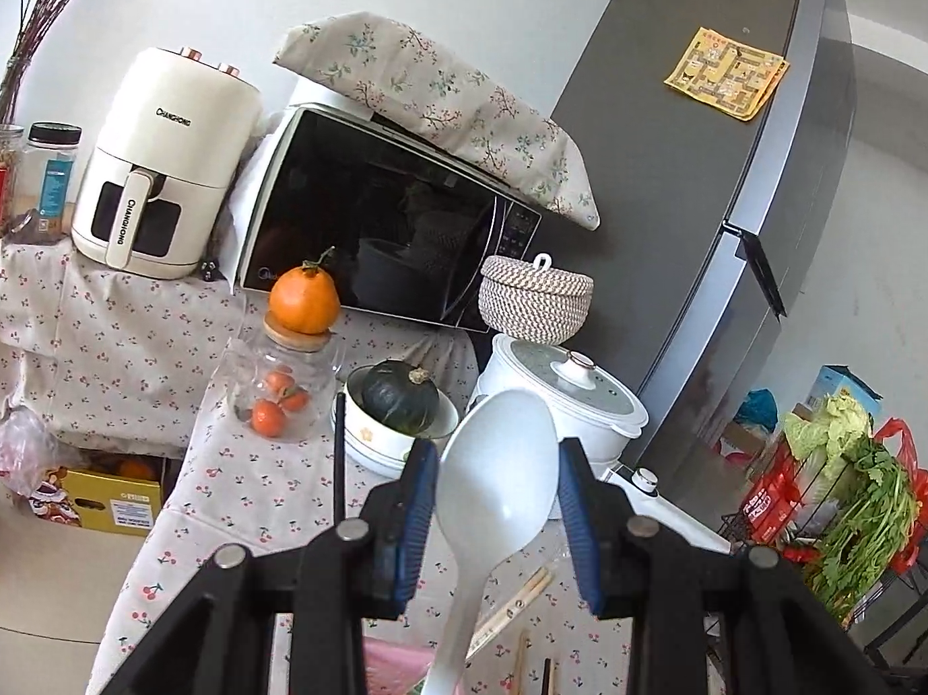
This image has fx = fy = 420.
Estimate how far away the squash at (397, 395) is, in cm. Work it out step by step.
Physical size ≈ 9.7 cm
Opposite edges: (362, 382), (437, 411)
Size in the image = √((437 - 362)² + (411 - 382)²) = 80 px
Distance = focal length · physical size / size in the image = 420 · 9.7 / 80 = 50.9 cm
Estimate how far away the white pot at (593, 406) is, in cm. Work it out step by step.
Physical size ≈ 19.5 cm
Opposite edges: (491, 359), (631, 439)
Size in the image = √((631 - 491)² + (439 - 359)²) = 161 px
Distance = focal length · physical size / size in the image = 420 · 19.5 / 161 = 50.9 cm
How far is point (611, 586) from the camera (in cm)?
6.5
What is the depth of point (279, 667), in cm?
19.5
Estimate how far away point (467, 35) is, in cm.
73.0
